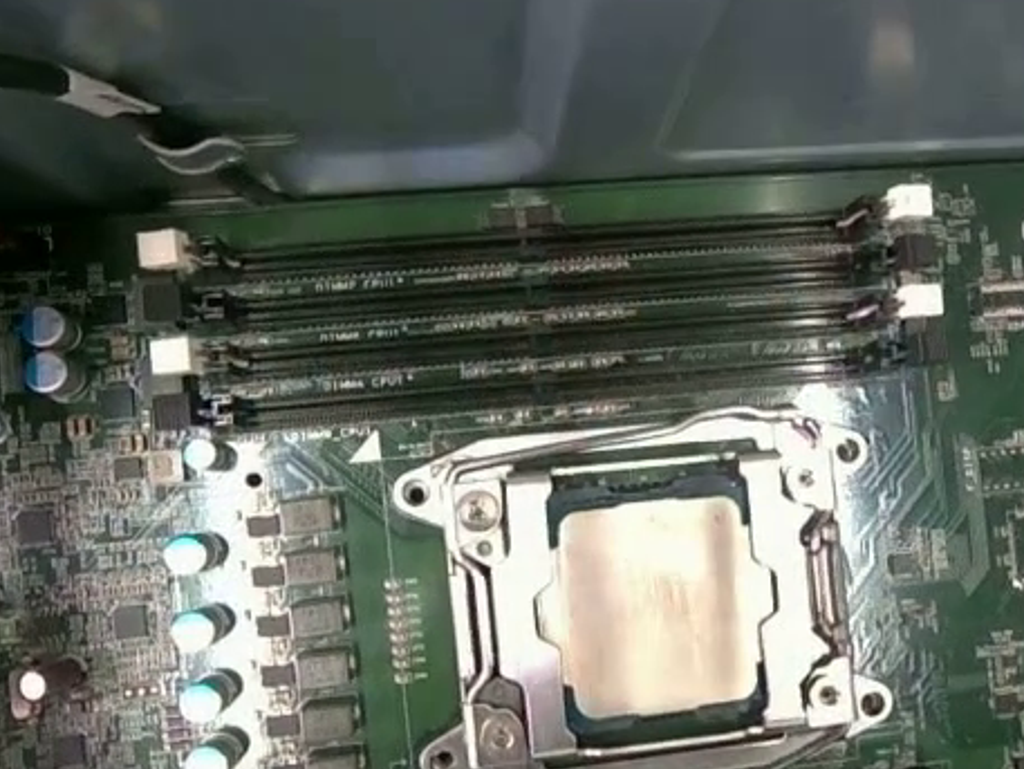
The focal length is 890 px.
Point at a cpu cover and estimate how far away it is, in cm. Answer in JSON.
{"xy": [520, 615], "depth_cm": 18.1}
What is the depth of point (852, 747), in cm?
19.6
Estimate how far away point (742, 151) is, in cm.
18.7
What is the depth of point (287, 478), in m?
0.18
